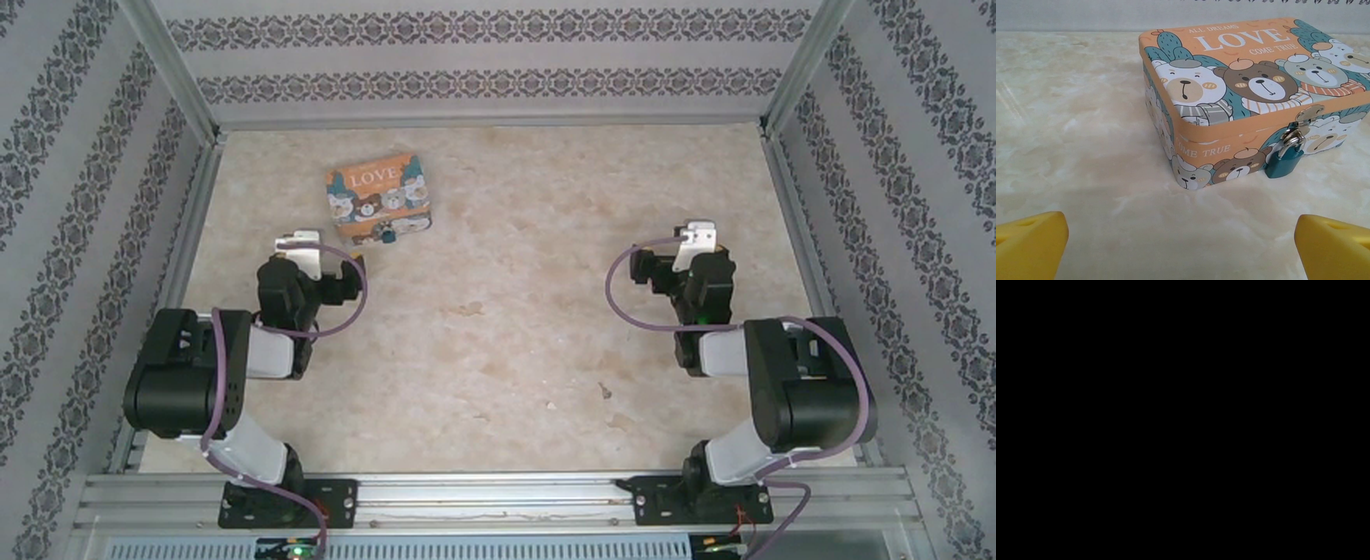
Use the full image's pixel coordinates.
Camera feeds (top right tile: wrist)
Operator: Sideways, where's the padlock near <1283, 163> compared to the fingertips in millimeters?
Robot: Measured left/right from the fingertips, the padlock near <1283, 163> sits 79mm right.
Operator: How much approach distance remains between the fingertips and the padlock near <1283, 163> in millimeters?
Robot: The along-axis distance from the fingertips to the padlock near <1283, 163> works out to 83mm.
